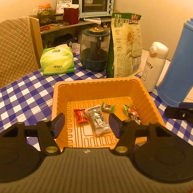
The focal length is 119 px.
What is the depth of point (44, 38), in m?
0.976
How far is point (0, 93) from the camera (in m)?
0.386
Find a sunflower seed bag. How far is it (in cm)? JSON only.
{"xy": [126, 46], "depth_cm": 40.6}
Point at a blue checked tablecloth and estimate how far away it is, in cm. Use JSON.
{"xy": [10, 100], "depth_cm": 36.5}
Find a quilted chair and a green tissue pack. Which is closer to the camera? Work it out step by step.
Quilted chair: pixel (8, 49), depth: about 75.8 cm
Green tissue pack: pixel (57, 60), depth: about 43.3 cm
Compare the depths: 43.3 < 75.8
Answer: green tissue pack
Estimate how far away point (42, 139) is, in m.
0.069
